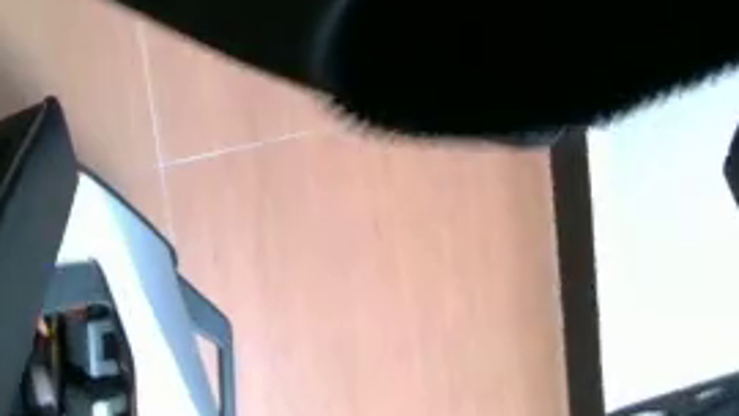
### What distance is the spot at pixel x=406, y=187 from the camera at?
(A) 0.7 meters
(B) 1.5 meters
B

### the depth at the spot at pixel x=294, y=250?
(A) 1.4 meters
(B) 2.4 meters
A

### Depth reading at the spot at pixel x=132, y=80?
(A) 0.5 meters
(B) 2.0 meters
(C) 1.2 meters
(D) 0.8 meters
C

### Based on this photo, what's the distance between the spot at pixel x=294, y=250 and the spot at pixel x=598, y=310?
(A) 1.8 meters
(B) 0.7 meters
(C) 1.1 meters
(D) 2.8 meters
B

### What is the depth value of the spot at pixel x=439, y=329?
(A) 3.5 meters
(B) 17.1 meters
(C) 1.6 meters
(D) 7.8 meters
C

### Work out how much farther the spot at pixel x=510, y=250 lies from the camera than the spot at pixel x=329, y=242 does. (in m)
0.3 meters

